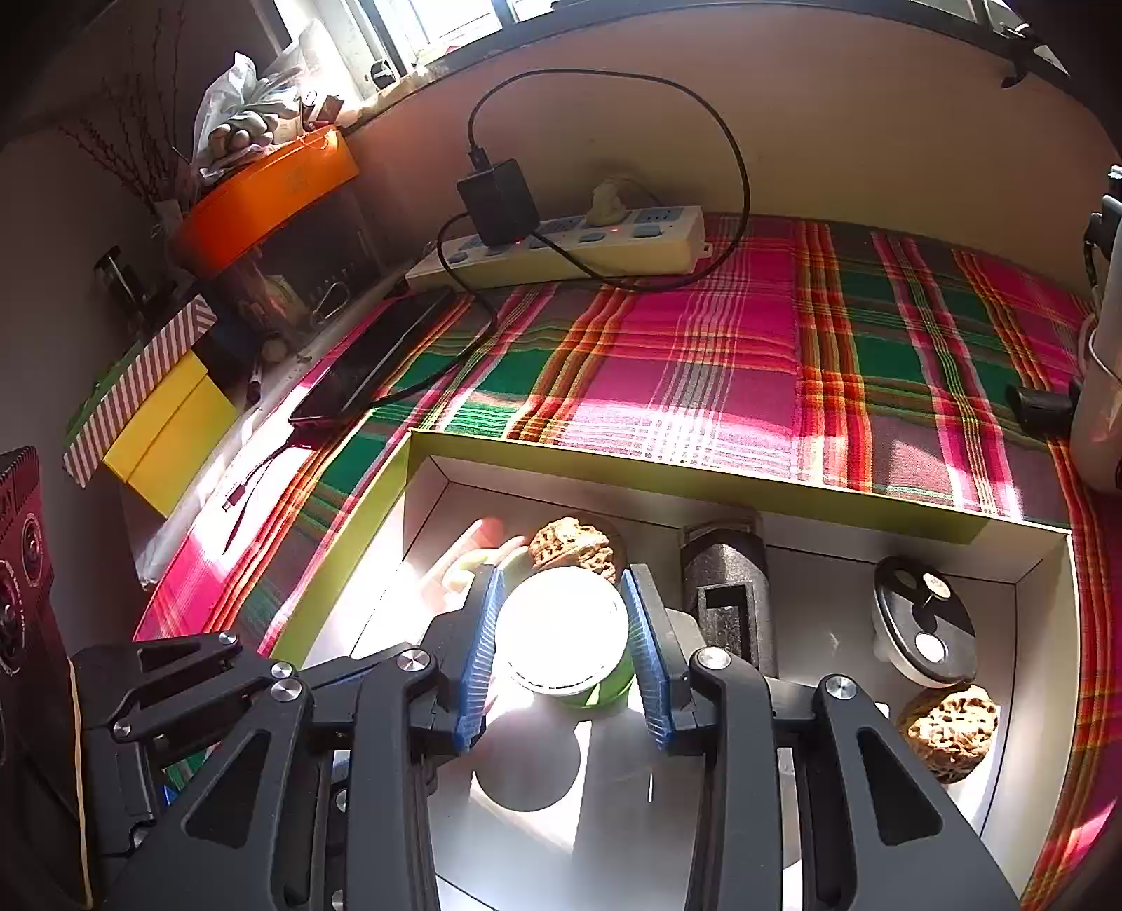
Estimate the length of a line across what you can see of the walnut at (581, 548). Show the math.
Real size ≈ 2.5 cm
Opposite edges: (532, 540), (612, 553)
Apparent size = √((612 − 532)² + (553 − 540)²) = 81 px
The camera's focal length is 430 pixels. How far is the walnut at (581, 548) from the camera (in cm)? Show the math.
Distance = focal length × real size / apparent size = 430 × 2.5 / 81 = 13.3 cm
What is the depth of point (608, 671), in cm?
9.2
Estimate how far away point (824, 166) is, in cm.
22.9
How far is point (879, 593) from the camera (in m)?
0.088
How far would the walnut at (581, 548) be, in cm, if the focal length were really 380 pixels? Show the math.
Distance = focal length × real size / apparent size = 380 × 2.5 / 81 = 11.7 cm
